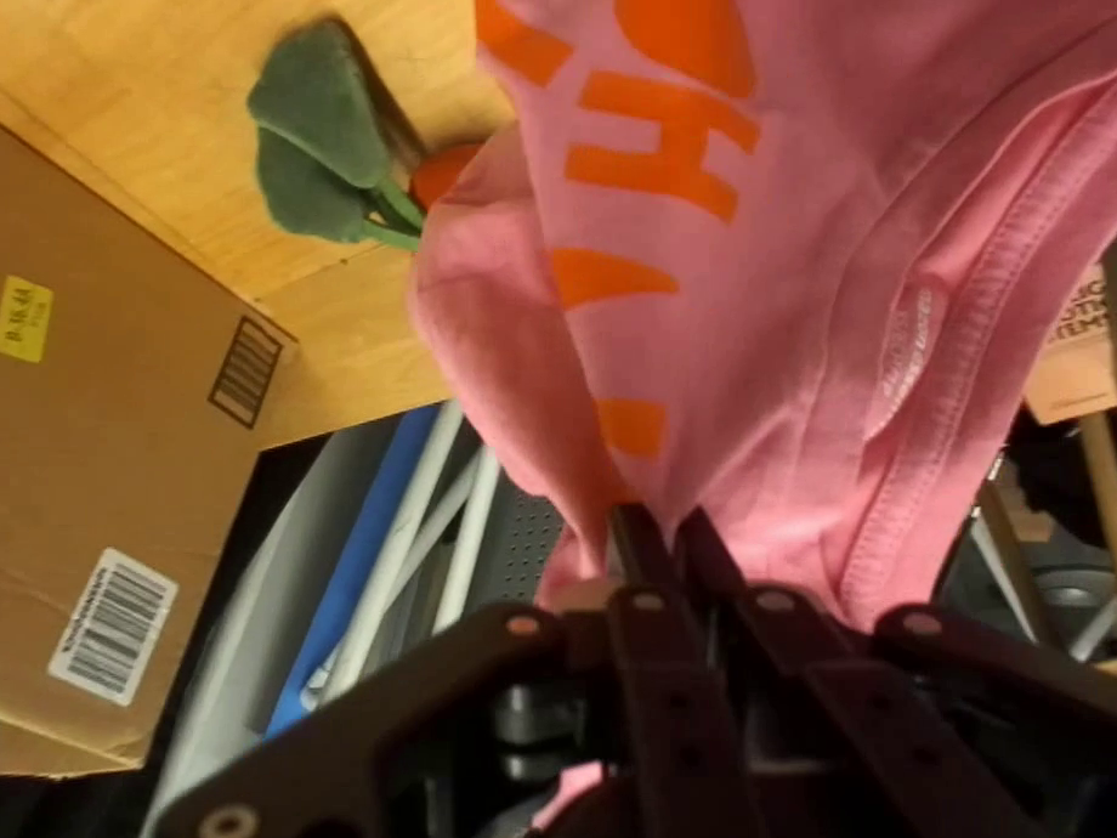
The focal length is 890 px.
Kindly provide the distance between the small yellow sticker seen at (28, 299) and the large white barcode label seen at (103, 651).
approximately 20.6 cm
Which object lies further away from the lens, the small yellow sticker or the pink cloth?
the small yellow sticker
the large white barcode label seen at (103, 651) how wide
approximately 4.9 cm
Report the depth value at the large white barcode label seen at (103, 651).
approximately 49.9 cm
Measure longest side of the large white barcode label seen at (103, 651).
approximately 7.6 cm
